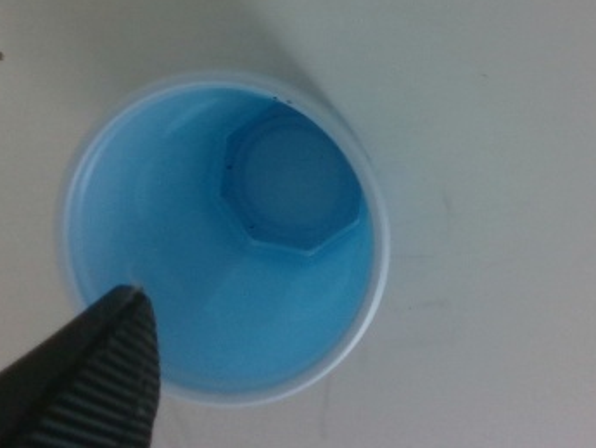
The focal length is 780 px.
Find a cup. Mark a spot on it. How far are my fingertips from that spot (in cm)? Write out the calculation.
Where the fingertips would meet: at (394, 343), depth ≈ 11.9 cm
Cup: at (221, 232), depth ≈ 23.7 cm
Ahead = object depth - fingertip depth = 23.7 - 11.9 = 11.8 cm
Right of the fingertips ≈ -4.6 cm
Down from the fingertips ≈ -0.2 cm
Total distance = sqrt(ahead^2 + right^2 + down^2) = sqrt(11.8^2 + (-4.6)^2 + (-0.2)^2) = 12.7 cm
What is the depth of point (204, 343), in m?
0.194
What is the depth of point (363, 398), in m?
0.249
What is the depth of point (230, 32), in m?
0.242
